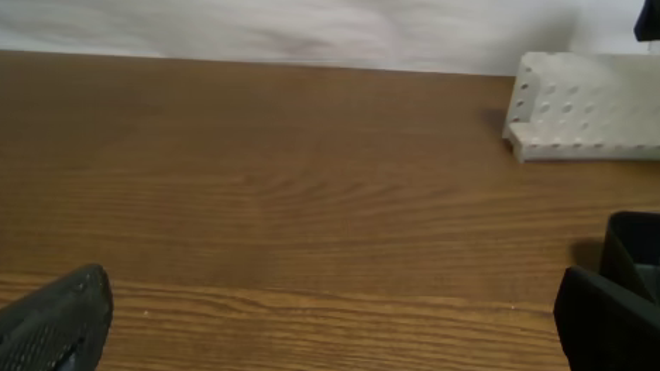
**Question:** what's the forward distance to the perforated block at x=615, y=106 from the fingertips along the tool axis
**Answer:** 0.341 metres

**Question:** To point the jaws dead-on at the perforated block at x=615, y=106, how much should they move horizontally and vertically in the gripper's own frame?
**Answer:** Right: 0.250 metres, down: 0.103 metres

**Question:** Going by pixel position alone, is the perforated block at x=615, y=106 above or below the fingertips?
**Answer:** Above

